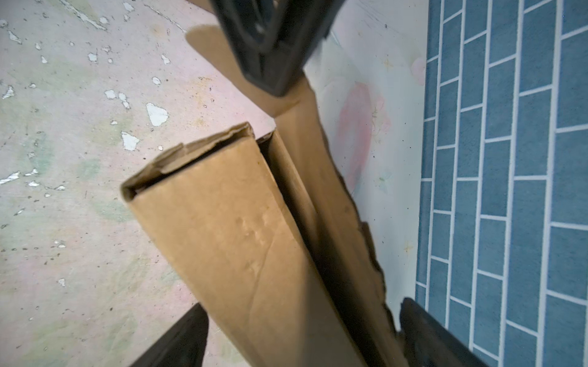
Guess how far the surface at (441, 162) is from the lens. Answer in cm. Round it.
~43 cm.
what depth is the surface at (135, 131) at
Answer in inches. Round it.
~8 in.
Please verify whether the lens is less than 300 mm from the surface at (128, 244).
Yes.
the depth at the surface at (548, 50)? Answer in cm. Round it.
~31 cm.
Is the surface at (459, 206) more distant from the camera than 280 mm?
Yes.
